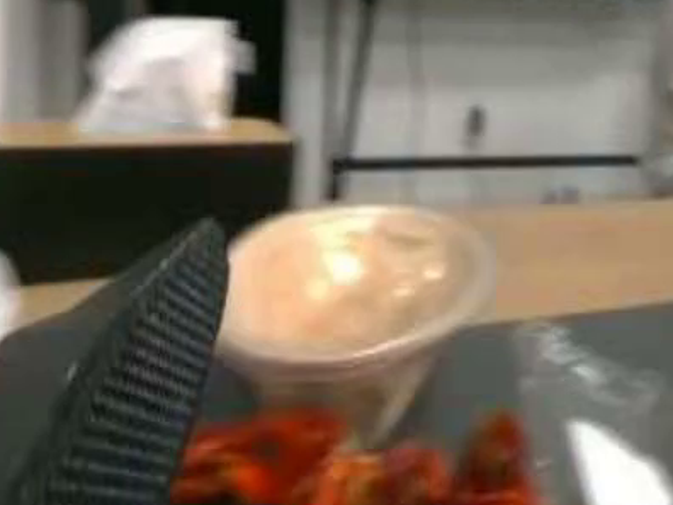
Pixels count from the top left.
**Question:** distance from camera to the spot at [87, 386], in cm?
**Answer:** 9.0

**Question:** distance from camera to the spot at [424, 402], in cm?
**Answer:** 51.2

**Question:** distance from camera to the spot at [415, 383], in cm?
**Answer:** 45.2

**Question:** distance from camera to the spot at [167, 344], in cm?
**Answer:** 10.5

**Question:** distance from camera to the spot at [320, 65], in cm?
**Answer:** 277.9

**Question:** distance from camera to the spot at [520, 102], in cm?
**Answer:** 299.2

